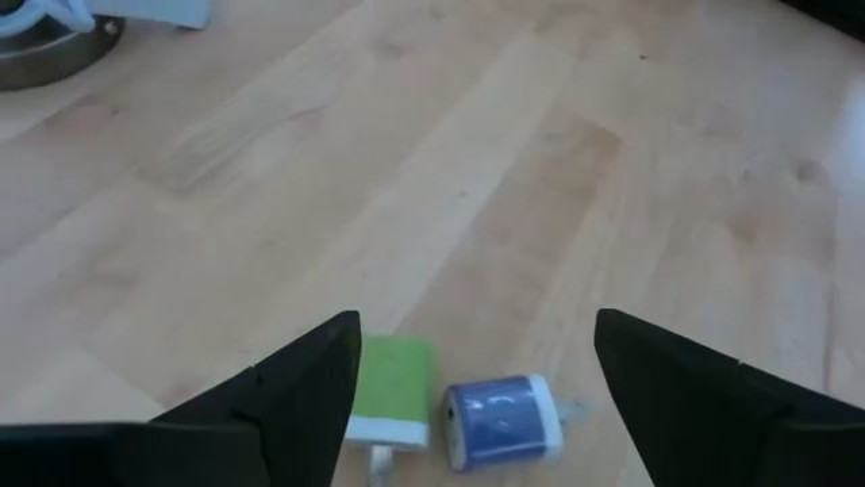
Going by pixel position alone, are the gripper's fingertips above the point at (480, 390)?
yes
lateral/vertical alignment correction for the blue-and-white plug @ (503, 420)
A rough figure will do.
right: 0 inches, then down: 2 inches
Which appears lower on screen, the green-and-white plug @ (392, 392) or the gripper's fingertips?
the green-and-white plug @ (392, 392)
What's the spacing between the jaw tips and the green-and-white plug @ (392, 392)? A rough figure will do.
2 inches
